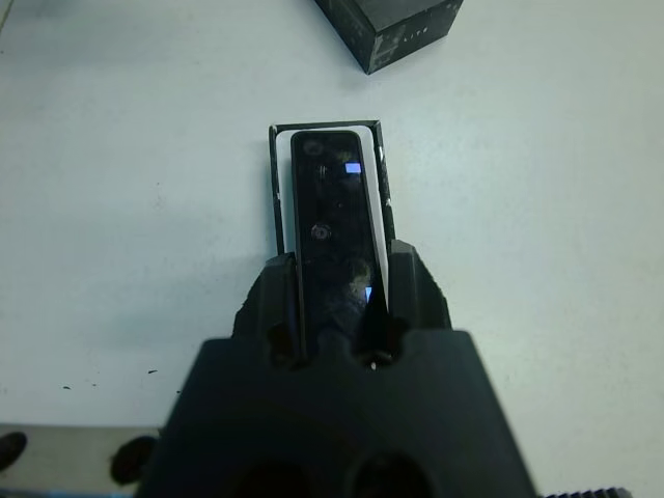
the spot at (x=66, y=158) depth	14.4 cm
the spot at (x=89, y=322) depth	13.5 cm
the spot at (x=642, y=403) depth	15.0 cm
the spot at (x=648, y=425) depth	14.8 cm
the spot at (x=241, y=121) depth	15.3 cm
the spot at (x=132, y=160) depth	14.6 cm
